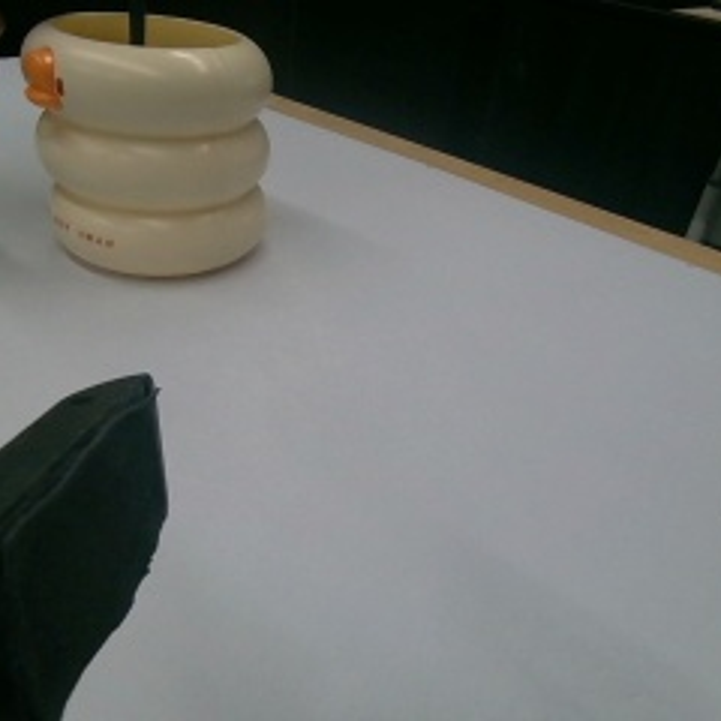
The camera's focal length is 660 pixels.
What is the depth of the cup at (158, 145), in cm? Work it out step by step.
Actual size ≈ 9.7 cm
Opposite edges: (36, 140), (267, 151)
Apparent size = √((267 - 36)² + (151 - 140)²) = 231 px
Distance from the camera = focal length × actual size / apparent size = 660 × 9.7 / 231 = 27.7 cm
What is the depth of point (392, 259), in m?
0.357
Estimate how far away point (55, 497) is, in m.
0.067
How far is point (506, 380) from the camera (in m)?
0.278
